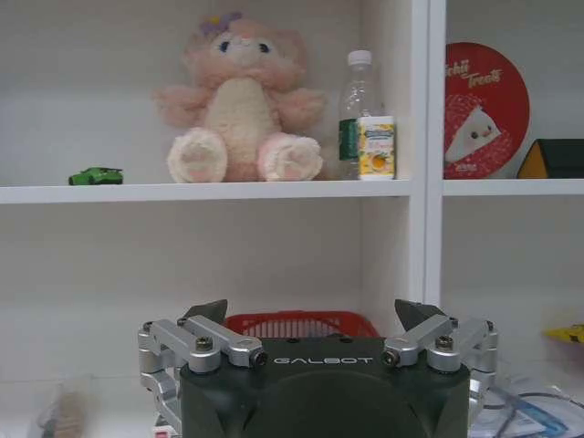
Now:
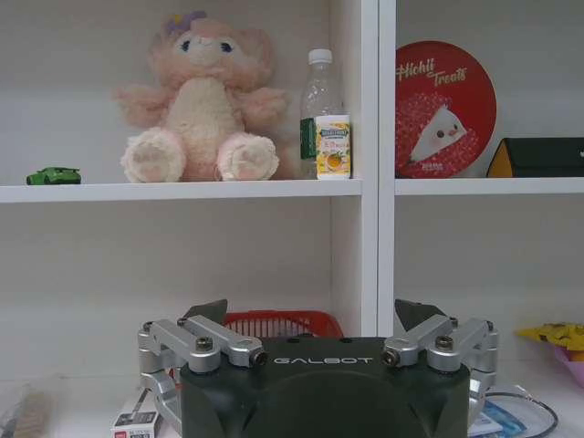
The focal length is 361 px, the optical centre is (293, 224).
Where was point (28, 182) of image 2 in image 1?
[71, 183]
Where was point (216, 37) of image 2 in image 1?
[255, 38]
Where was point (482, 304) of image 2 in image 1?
[510, 304]
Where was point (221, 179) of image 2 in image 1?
[264, 179]
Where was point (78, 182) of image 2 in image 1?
[120, 182]
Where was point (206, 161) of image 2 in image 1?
[246, 162]
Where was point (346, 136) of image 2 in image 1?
[390, 137]
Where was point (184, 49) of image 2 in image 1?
[223, 50]
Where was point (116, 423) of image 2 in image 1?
[156, 424]
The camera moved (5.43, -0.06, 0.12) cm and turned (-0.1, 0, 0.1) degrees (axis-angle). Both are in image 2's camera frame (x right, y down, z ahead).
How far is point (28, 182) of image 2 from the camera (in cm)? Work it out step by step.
Match in image 1: (71, 183)
Lens distortion: small
With the camera's turn undone = (71, 183) rotated by (0.1, 0, -0.1) degrees = (71, 183)
Disparity in x = 71 - 28 = 43 px
Pixels from centre = 71 - 293 = -222 px
Depth = (focal length * move right - pixels from centre * move ahead) / disparity = (361 * 5.43 - (-222) * 0.12) / 43 = (1960.23 - (-26.64)) / 43 = 1986.87 / 43 = 46.2 cm
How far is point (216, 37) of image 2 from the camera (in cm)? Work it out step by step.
Match in image 1: (255, 38)
Lens distortion: small
With the camera's turn undone = (255, 38) rotated by (0.1, 0, -0.1) degrees = (255, 37)
Disparity in x = 255 - 216 = 39 px
Pixels from centre = 255 - 293 = -38 px
Depth = (focal length * move right - pixels from centre * move ahead) / disparity = (361 * 5.43 - (-38) * 0.12) / 39 = (1960.23 - (-4.56)) / 39 = 1964.79 / 39 = 50.4 cm
